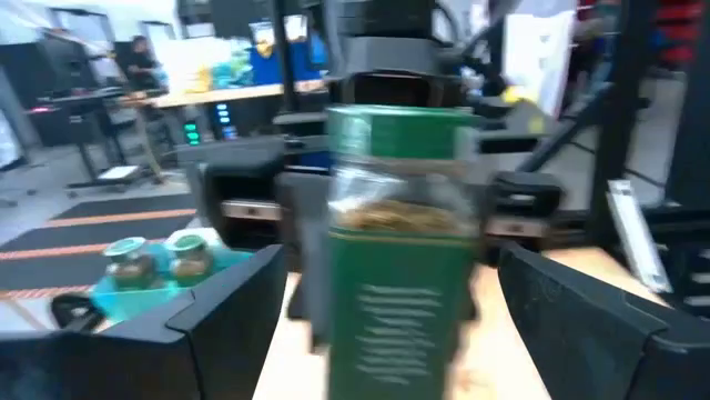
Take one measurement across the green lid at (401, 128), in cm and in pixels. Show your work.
Actual size ≈ 1.3 cm
Edge pixels: (400, 158), (402, 107)
Size in pixels = √((402 - 400)² + (158 - 107)²) = 51 px
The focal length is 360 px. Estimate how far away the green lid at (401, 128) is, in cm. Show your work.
Distance = focal length · actual size / size in pixels = 360 · 1.3 / 51 = 9.2 cm
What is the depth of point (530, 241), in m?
0.198
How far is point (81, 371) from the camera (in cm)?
3.9
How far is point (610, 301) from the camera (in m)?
0.069
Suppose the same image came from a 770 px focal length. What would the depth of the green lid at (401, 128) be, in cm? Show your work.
Distance = focal length · actual size / size in pixels = 770 · 1.3 / 51 = 19.6 cm
